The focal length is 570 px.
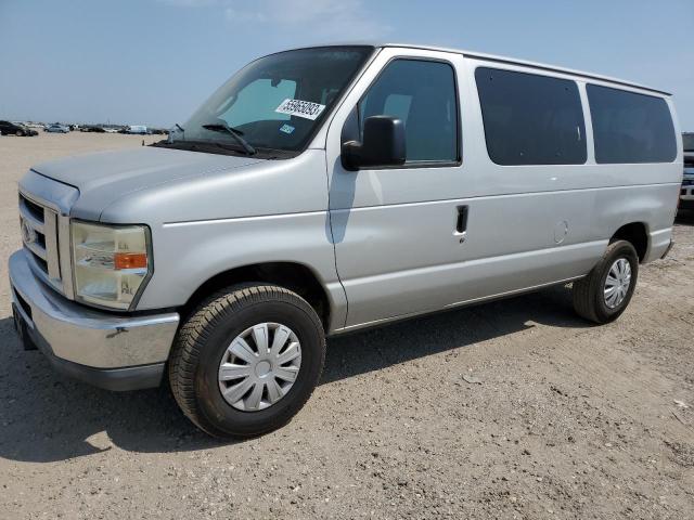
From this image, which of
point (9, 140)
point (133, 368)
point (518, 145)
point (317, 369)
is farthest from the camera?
point (9, 140)

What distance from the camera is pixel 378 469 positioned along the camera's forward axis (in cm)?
281

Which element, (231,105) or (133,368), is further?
(231,105)

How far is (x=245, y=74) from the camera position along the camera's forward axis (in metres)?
3.96

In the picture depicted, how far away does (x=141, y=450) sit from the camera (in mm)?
2883

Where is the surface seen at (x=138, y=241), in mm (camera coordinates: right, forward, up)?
(-917, 2482, 83)

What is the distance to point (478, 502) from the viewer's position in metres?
2.61

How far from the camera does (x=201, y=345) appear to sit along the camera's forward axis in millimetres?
2705

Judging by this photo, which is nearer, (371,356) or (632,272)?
(371,356)

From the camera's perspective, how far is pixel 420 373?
12.9 feet

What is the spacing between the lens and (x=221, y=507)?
8.16 feet

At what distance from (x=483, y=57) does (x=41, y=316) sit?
10.1 ft

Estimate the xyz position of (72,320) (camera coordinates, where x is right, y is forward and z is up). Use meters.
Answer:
(-1.25, 2.56, -0.27)

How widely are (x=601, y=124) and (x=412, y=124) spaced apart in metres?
2.11

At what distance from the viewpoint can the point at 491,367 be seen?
4078mm

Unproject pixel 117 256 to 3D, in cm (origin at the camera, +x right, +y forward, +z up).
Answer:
(-100, 247, 2)

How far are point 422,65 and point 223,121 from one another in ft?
4.19

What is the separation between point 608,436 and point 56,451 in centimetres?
298

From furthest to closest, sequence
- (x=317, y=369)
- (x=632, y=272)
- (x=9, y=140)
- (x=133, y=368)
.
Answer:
(x=9, y=140)
(x=632, y=272)
(x=317, y=369)
(x=133, y=368)

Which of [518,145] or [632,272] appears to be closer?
[518,145]

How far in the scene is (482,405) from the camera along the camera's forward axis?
351 cm

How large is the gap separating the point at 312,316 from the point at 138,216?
1.06 m

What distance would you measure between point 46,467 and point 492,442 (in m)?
2.28
